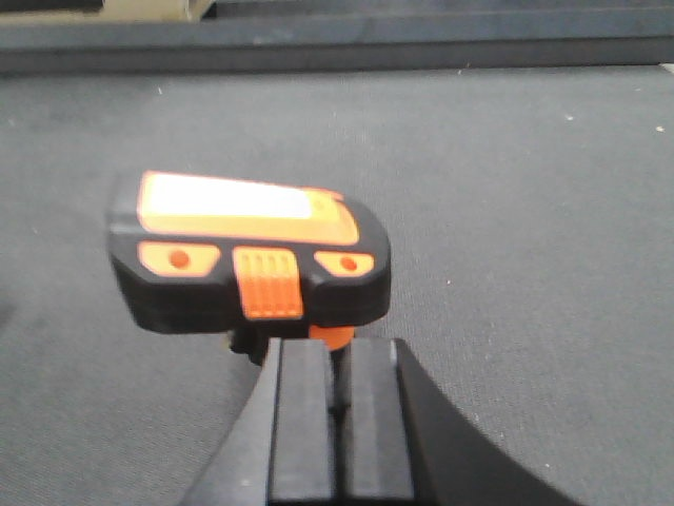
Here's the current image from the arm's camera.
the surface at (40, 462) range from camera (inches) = 12.3
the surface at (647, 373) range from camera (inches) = 13.6
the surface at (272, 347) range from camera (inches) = 4.5
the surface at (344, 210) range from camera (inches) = 8.8
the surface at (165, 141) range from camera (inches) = 25.8
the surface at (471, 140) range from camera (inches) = 24.7
